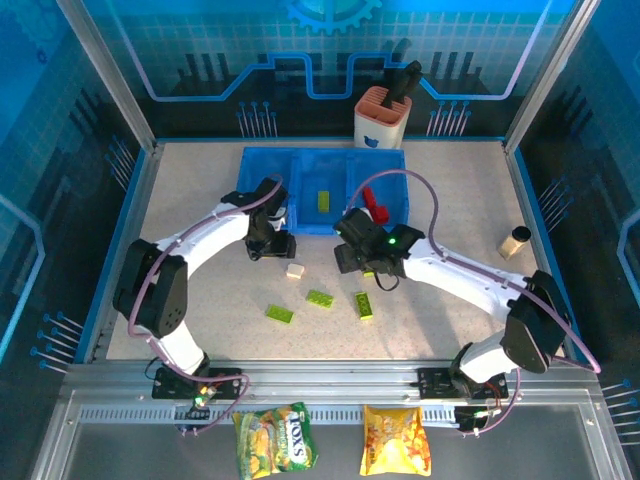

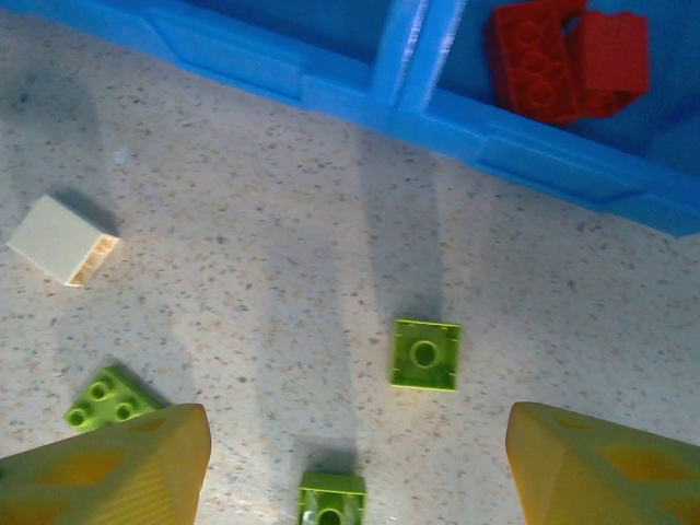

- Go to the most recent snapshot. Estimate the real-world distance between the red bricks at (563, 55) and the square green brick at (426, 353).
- 0.16 m.
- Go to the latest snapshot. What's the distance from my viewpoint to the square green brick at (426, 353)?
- 0.21 m.
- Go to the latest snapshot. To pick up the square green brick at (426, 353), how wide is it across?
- 0.03 m.
